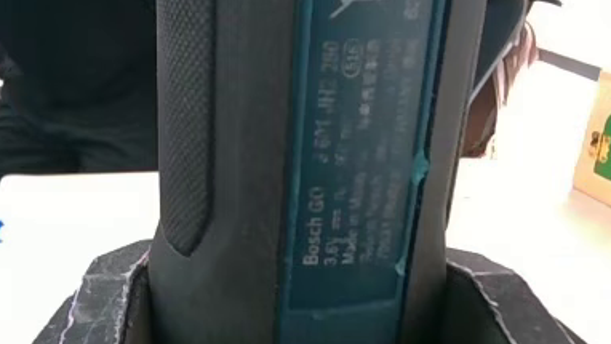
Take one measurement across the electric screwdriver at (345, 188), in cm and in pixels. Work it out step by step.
Real span ≈ 3.1 cm
Opposite edges: (160, 185), (450, 190)
Span in the image = sqrt((450 - 160)^2 + (190 - 185)^2) = 290 px
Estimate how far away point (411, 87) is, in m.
0.06
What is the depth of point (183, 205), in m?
0.07
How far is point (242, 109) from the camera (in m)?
0.06
